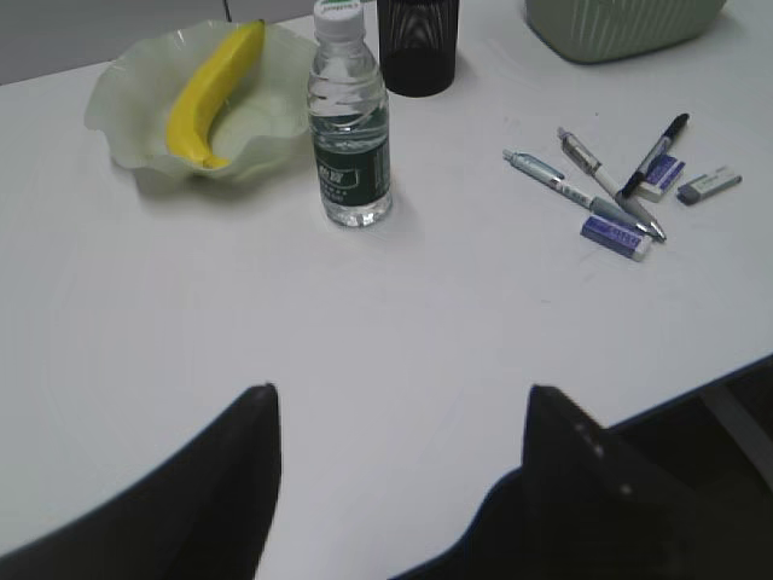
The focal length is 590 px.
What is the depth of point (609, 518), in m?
0.08
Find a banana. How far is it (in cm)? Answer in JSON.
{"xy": [215, 79], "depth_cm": 55.7}
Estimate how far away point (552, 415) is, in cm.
10.3
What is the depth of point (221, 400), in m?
0.39
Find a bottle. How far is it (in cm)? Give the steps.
Location: (347, 91)
Edges: (309, 114), (387, 112)
Size in pixels = √((387 − 309)² + (114 − 112)²) = 78 px
Real size ≈ 5.4 cm
Depth = focal length × real size ÷ size in pixels = 590 × 5.4 ÷ 78 = 40.8 cm
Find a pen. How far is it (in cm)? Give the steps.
Location: (524, 162)
Edges: (504, 150), (646, 233)
Size in pixels = √((646 − 504)² + (233 − 150)²) = 164 px
Real size ≈ 14.1 cm
Depth = focal length × real size ÷ size in pixels = 590 × 14.1 ÷ 164 = 50.7 cm
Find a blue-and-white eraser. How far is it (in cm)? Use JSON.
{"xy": [605, 232], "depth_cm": 46.2}
